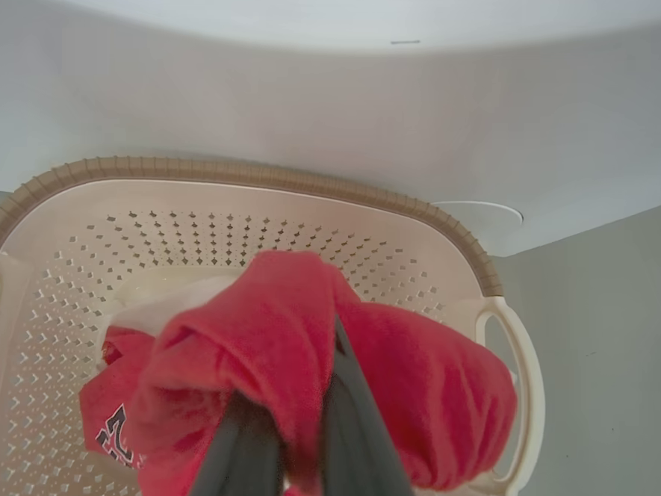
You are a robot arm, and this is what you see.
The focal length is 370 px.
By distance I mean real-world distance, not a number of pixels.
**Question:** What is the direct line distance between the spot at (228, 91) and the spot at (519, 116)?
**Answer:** ~16.4 centimetres

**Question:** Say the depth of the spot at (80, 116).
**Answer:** ~20.5 centimetres

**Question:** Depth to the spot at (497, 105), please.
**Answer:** ~20.6 centimetres

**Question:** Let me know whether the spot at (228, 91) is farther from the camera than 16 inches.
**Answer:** nope

